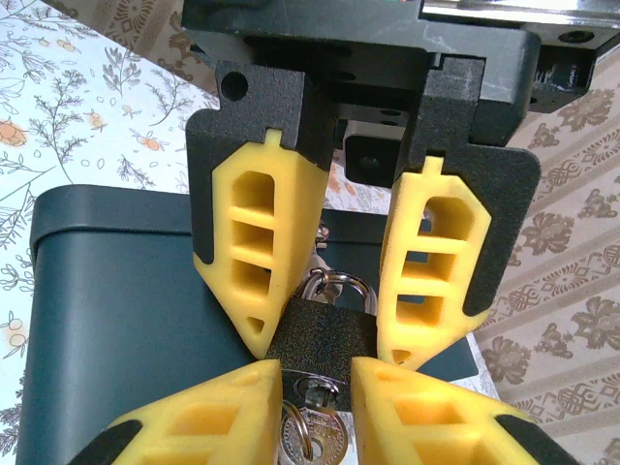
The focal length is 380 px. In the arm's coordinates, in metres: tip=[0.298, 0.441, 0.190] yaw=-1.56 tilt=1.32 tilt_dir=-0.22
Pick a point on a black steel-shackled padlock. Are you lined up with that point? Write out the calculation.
Black steel-shackled padlock: pixel (322, 335)
Going straight down, the gripper lands at: (294, 388)
Error right in the image ≈ 0.002 m
Error up in the image ≈ 0.011 m
Image right, in the arm's axes = (cos(yaw), sin(yaw)) = (cos(-1.56), sin(-1.56)) = (0.011, -1.000)
Image up, in the arm's axes = (-sin(yaw), cos(yaw)) = (1.000, 0.011)
Move = error right × image right + error up × image up = 0.002 × (0.011, -1.000) + 0.011 × (1.000, 0.011) = (0.011, -0.002) m
New position = tip + move = (0.298, 0.441) + (0.011, -0.002) = (0.309, 0.439) m
Distance to move = √(0.011² + (-0.002)²) = 0.011 m
Lined up (within 0.02 m)? 0.011 < 0.02, so yes
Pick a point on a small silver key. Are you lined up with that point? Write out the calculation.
Small silver key: pixel (314, 438)
Going straight down, the gripper lands at: (294, 388)
Error right in the image ≈ 0.011 m
Error up in the image ≈ -0.009 m
Image right, in the arm's axes = (cos(yaw), sin(yaw)) = (cos(-1.56), sin(-1.56)) = (0.011, -1.000)
Image up, in the arm's axes = (-sin(yaw), cos(yaw)) = (1.000, 0.011)
Move = error right × image right + error up × image up = 0.011 × (0.011, -1.000) + (-0.009) × (1.000, 0.011) = (-0.009, -0.011) m
New position = tip + move = (0.298, 0.441) + (-0.009, -0.011) = (0.289, 0.430) m
Distance to move = √((-0.009)² + (-0.011)²) = 0.014 m
Lined up (within 0.02 m)? 0.014 < 0.02, so yes
